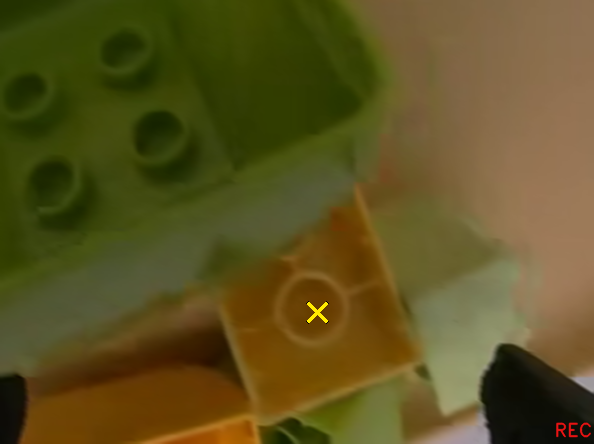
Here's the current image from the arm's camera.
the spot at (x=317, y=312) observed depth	11 cm
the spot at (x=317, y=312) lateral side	Right
